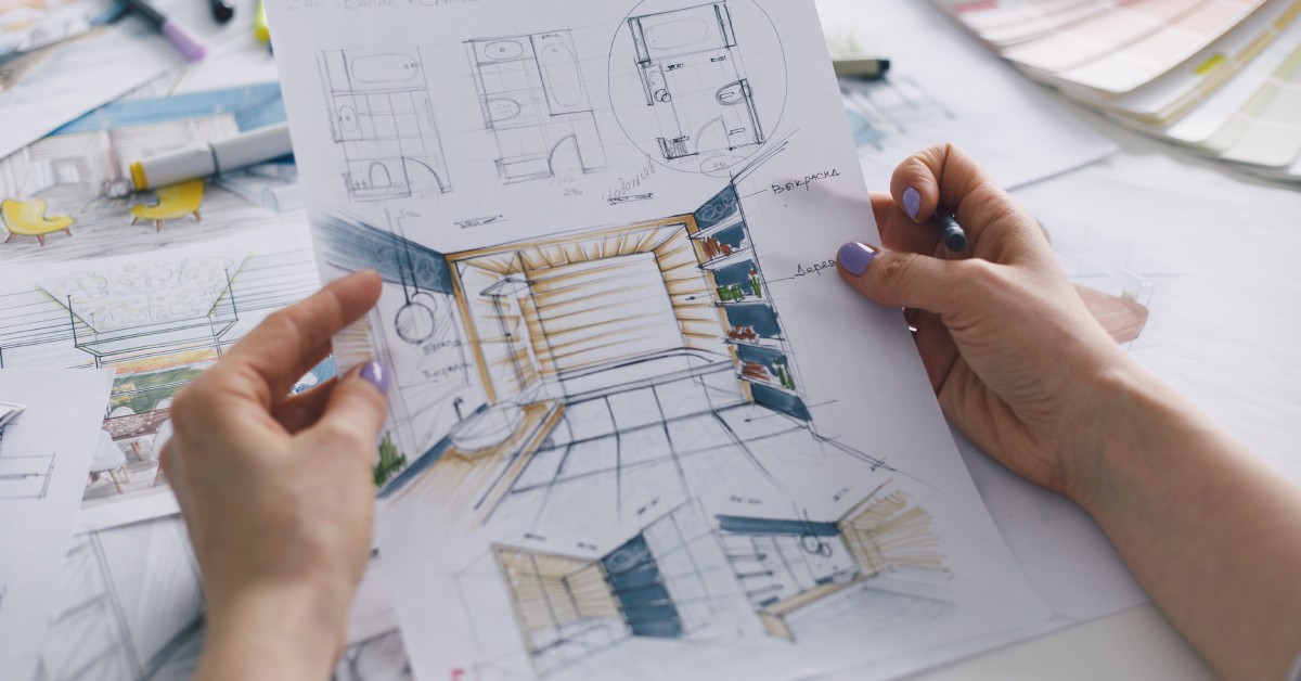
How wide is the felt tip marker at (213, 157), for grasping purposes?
Approximately 1.4 cm
